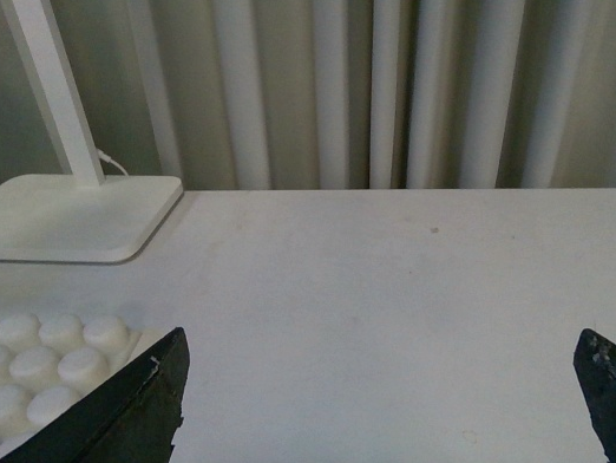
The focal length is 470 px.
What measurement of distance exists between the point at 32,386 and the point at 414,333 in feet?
0.83

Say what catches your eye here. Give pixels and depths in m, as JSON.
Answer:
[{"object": "lamp stand", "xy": [69, 215], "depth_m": 0.493}]

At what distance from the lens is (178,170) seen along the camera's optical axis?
0.60 m

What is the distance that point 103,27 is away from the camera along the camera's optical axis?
532 millimetres

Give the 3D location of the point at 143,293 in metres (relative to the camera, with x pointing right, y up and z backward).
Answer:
(-0.138, -0.052, -0.403)

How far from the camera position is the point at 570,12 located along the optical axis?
460mm

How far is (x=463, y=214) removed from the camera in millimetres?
503

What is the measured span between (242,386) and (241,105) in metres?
0.35

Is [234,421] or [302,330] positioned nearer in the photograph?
[234,421]

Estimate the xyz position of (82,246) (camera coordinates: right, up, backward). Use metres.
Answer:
(-0.207, -0.014, -0.441)

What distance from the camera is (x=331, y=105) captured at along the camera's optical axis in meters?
0.54

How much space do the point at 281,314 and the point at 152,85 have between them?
325 mm

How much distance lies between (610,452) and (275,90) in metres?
0.52

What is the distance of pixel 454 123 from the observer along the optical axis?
0.55m

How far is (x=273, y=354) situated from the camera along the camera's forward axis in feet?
1.11

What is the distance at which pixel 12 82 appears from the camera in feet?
1.80

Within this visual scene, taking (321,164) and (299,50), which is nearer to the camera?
(299,50)

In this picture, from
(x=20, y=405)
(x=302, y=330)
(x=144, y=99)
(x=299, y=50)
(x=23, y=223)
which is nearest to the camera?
(x=20, y=405)
